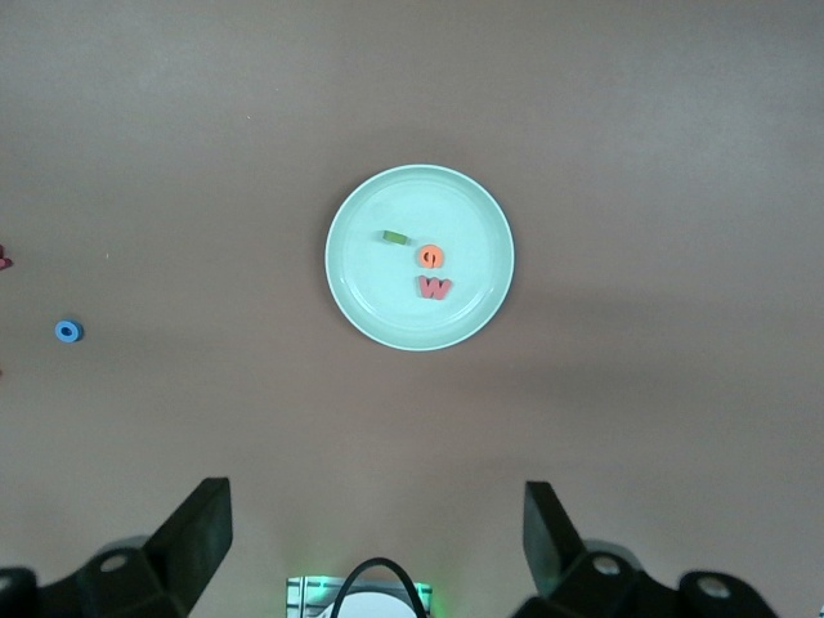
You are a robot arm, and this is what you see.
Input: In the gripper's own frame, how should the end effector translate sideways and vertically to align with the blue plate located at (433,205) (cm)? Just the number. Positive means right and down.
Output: 3.3, -12.8
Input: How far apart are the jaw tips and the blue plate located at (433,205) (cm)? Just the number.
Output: 40.2
